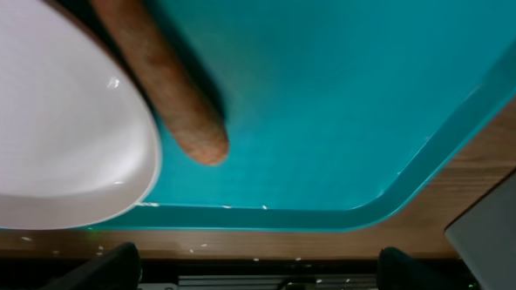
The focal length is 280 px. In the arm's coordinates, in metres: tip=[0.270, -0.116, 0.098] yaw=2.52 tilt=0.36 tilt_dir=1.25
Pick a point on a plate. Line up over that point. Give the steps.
Plate: pixel (70, 153)
Where the gripper would land: (240, 92)
Error right in the image ~ -0.111 m
Error up in the image ~ -0.038 m
Image right, in the arm's axes = (cos(yaw), sin(yaw)) = (cos(2.52), sin(2.52)) = (-0.813, 0.582)
Image up, in the arm's axes = (-sin(yaw), cos(yaw)) = (-0.582, -0.813)
Move = error right * image right + error up * image up = -0.111 * (-0.813, 0.582) + (-0.038) * (-0.582, -0.813) = (0.112, -0.034) m
Target = tip + move = (0.270, -0.116) + (0.112, -0.034) = (0.382, -0.150) m
Distance to move = sqrt(0.112**2 + (-0.034)**2) = 0.117 m
Lined up to begin with (within 0.02 m)? 0.117 >= 0.02, so no
